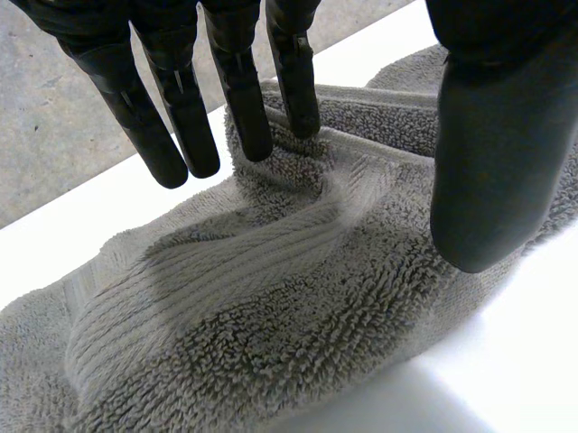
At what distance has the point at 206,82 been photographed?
609mm

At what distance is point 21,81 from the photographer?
486 millimetres

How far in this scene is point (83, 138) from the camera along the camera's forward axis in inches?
21.36

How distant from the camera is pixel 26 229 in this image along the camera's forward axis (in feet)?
1.559

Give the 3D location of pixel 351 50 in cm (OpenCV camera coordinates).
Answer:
(11.1, -30.5, 63.3)

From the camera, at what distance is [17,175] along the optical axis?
515 millimetres

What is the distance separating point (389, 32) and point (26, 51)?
22.59 inches

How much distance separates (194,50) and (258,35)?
0.398 ft

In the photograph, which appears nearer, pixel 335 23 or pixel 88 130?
pixel 88 130

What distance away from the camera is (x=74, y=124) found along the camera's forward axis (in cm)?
53.1

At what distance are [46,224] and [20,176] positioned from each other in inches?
4.43

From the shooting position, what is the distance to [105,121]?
55.0 centimetres

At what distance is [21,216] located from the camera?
53.1cm

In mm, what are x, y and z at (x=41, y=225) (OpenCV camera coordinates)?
(-329, 9, 467)

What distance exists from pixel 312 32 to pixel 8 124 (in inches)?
20.70

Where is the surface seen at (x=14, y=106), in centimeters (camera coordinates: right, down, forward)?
(-38.4, -15.8, 49.1)

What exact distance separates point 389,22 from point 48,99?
62.1cm

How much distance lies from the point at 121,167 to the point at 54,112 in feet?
0.386

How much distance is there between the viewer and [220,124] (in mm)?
525
